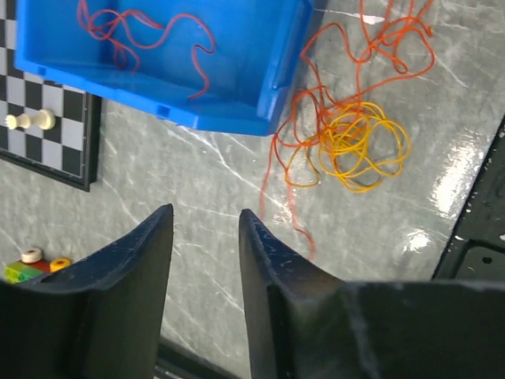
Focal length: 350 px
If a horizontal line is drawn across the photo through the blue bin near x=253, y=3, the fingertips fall below it.
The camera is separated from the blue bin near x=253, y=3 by 0.325 m.
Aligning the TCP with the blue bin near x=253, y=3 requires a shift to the right.
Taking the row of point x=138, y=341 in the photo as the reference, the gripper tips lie above it.
